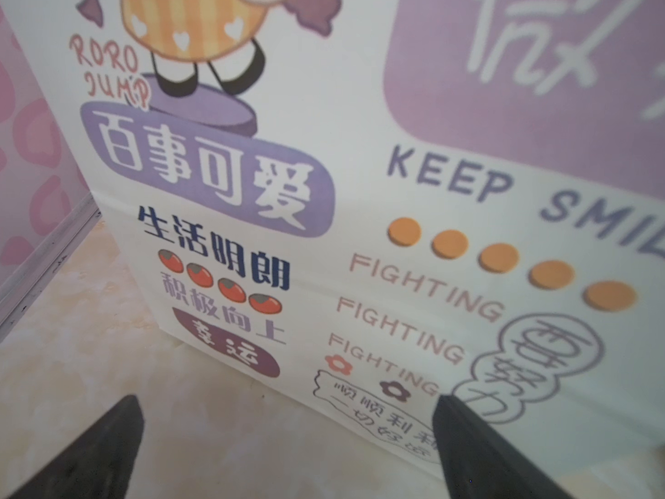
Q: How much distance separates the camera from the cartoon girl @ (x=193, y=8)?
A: 6.9 cm
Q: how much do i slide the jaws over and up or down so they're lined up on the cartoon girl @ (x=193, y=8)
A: Left: 2.0 cm, up: 10.0 cm
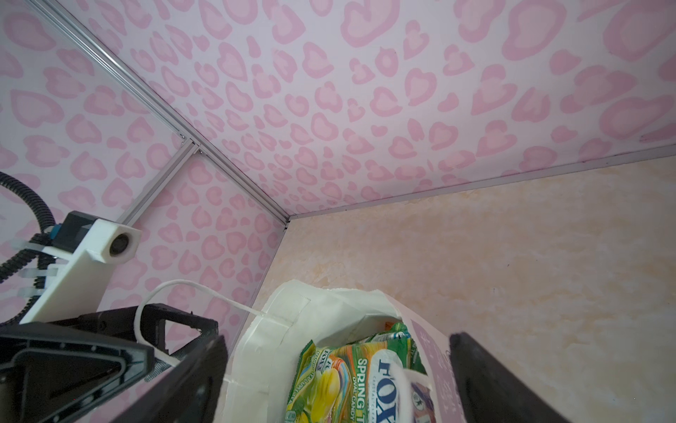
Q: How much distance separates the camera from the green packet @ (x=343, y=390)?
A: 25.3 cm
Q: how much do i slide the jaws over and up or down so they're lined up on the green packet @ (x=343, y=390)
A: Right: 1.0 cm, down: 18.5 cm
